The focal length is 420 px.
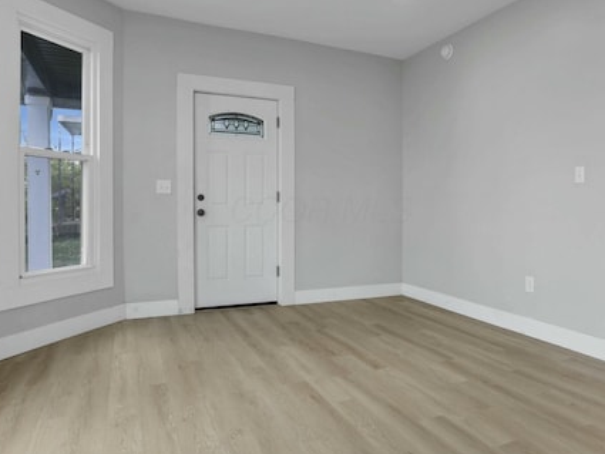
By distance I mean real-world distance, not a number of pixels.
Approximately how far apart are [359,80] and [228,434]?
3697 mm

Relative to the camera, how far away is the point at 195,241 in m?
3.95

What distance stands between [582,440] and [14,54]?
12.5 ft

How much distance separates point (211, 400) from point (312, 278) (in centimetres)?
223

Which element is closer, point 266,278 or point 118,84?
point 118,84

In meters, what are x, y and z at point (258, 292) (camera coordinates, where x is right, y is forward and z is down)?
(-0.43, 4.22, 0.64)

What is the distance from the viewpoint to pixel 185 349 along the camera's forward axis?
2.99 m

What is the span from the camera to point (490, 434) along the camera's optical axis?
72.2 inches

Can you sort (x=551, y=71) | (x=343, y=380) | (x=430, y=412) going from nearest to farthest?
(x=430, y=412)
(x=343, y=380)
(x=551, y=71)

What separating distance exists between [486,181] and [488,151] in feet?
0.84

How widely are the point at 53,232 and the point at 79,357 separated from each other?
96 centimetres

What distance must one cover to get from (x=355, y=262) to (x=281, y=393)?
2.37 meters

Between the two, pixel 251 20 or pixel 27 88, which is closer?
pixel 27 88

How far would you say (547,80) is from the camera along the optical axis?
2.98m

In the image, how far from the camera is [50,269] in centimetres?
316

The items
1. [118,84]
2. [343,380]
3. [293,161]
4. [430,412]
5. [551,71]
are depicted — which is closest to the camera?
[430,412]

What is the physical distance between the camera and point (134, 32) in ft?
11.9

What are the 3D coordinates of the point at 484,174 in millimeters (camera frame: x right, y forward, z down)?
(1590, 3582, -462)

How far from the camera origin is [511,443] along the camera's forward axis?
177 centimetres

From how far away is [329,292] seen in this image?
14.5 feet

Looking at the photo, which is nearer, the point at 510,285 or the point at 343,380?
the point at 343,380

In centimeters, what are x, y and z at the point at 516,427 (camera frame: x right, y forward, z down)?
(96, 189, 90)

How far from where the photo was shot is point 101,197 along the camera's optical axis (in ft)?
11.3
